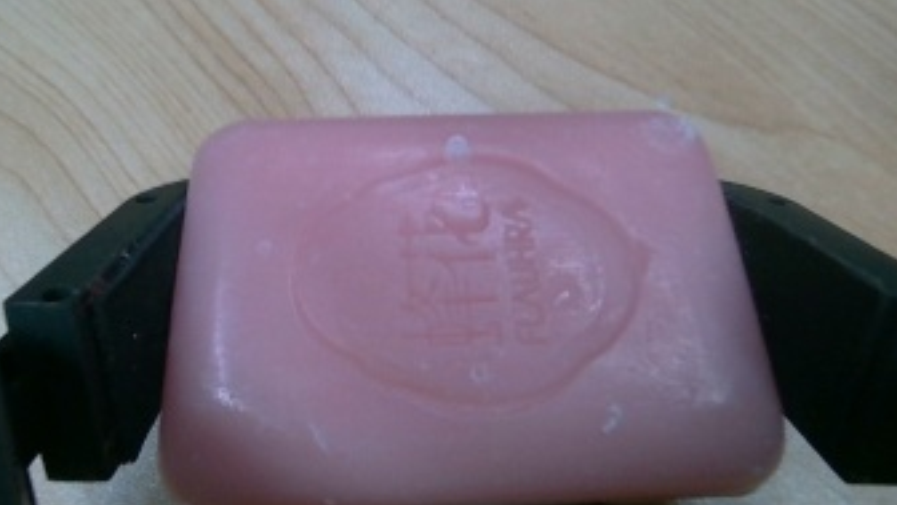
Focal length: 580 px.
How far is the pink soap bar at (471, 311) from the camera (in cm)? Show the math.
Physical span: about 7.1 cm
Opposite edges: (173, 319), (750, 304)
Span in pixels = sqrt((750 - 173)^2 + (319 - 304)^2) = 577 px
Depth = focal length * physical span / span in pixels = 580 * 7.1 / 577 = 7.1 cm
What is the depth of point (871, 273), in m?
0.066
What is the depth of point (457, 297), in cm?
6.7
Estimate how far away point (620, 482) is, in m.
0.063
